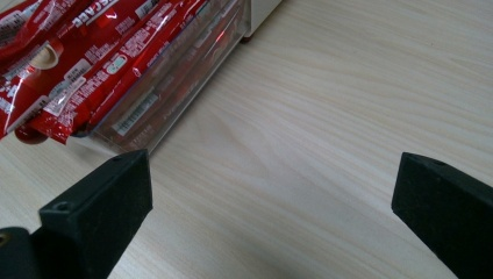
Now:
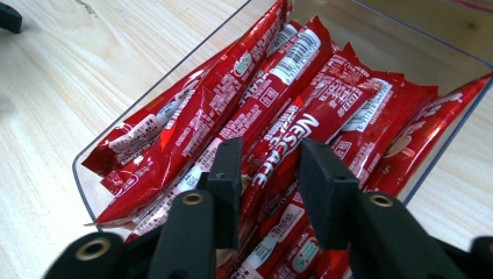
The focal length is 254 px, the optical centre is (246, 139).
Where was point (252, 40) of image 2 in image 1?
out of view
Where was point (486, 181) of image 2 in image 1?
[308, 60]
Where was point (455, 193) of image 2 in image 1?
[286, 70]
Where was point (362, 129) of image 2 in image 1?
out of view
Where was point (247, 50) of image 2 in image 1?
out of view
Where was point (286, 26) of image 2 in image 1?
out of view
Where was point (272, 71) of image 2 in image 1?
out of view
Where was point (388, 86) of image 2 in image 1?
out of view
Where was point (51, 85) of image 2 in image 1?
out of view
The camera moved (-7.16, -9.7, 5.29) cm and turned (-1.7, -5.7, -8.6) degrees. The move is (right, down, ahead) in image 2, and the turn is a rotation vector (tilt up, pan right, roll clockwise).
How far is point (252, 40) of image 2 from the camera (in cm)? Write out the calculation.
Match in image 1: out of view, so can't triangulate
Depth ~ 12.9 cm
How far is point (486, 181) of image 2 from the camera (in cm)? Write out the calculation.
Match in image 1: (308, 60)
Lens distortion: small
Without the rotation = (308, 60) rotated by (1.7, 5.7, 8.6) degrees = (349, 62)
Parallax in x = 349 - 486 = -137 px
Pixels from centre = 349 - 246 = 103 px
Depth = (focal length * move right - pixels from centre * move ahead) / parallax = (254 * (-7.16) - 103 * 5.29) / (-137) = (-1818.64 - 544.87) / (-137) = -2363.51 / (-137) = 17.3 cm
